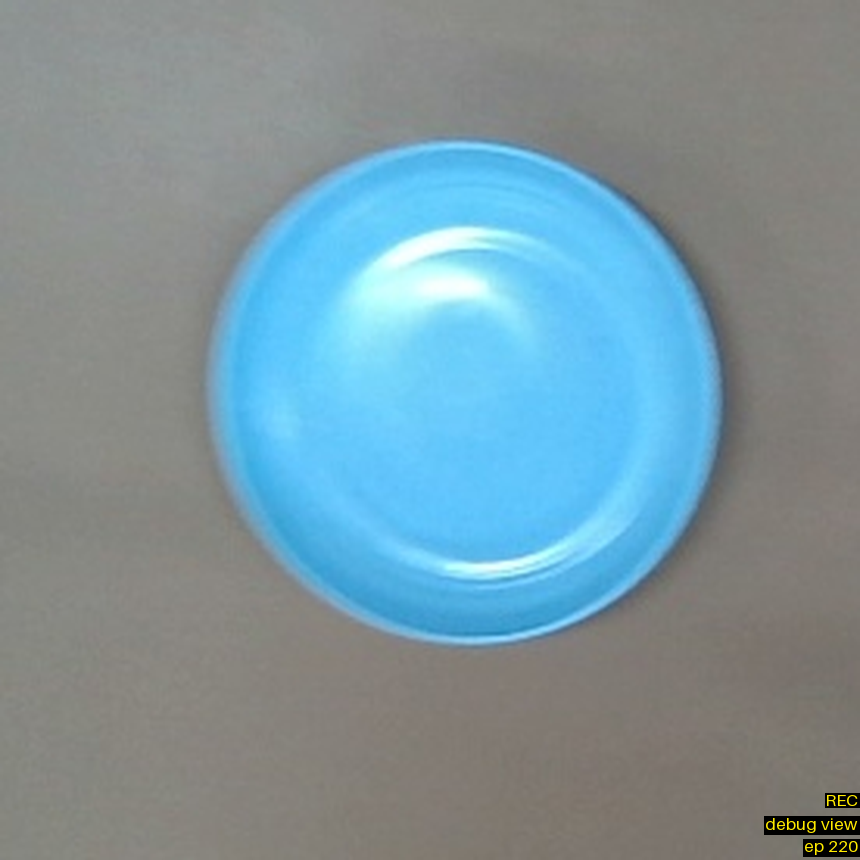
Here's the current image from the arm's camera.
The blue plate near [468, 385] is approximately 20.3 cm in width.
